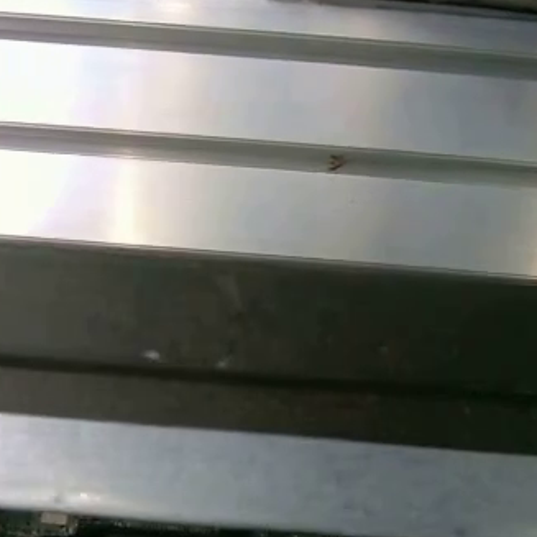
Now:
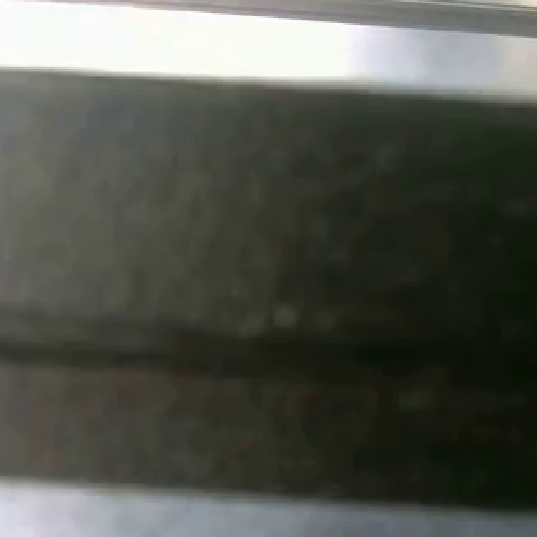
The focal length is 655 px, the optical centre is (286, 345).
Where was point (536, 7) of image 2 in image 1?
out of view
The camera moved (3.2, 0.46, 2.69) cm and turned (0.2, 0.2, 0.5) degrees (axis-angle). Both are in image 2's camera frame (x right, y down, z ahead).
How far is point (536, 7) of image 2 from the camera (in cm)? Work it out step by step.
Same point in image 1: out of view, so can't triangulate
Estimated depth ≈ 20.3 cm
